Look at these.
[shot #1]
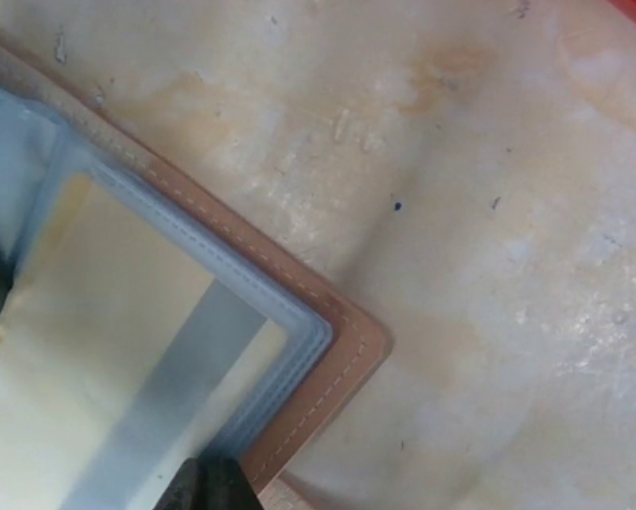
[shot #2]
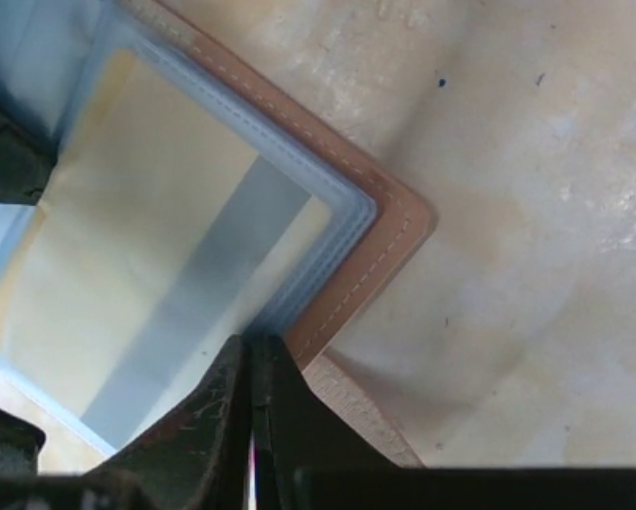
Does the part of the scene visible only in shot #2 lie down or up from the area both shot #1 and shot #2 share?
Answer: down
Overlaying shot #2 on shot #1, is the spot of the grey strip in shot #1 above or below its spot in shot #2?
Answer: below
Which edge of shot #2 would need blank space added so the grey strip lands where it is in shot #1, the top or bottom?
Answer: top
